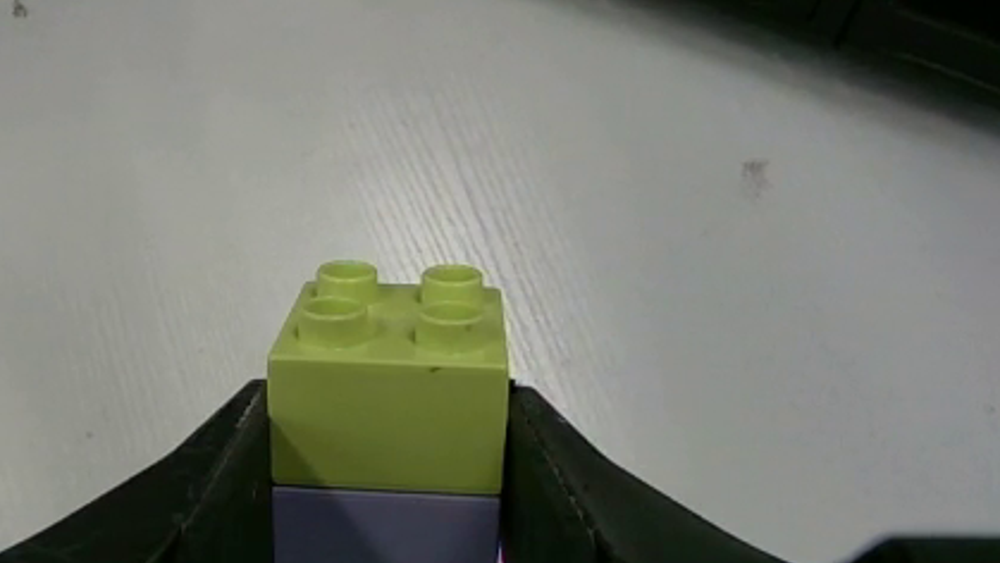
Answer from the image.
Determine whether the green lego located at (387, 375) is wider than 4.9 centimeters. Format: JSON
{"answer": false}
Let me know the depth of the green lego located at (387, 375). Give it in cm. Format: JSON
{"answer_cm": 12.2}
